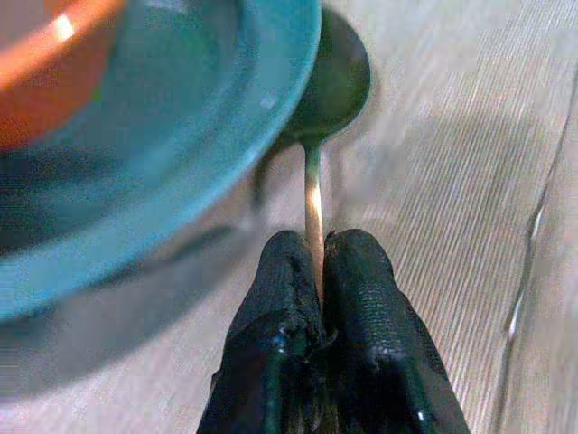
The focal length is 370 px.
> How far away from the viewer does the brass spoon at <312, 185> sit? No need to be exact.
11 centimetres.
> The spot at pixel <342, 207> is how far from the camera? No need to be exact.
12 centimetres.
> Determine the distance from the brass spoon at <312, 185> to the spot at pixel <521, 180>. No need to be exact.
8 centimetres.
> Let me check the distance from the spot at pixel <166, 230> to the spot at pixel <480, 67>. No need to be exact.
15 centimetres.
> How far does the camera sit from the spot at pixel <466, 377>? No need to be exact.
11 centimetres.
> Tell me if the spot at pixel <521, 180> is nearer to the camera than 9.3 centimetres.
No.
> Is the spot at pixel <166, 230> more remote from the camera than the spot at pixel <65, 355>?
No.
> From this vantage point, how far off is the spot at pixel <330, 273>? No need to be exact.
8 centimetres.
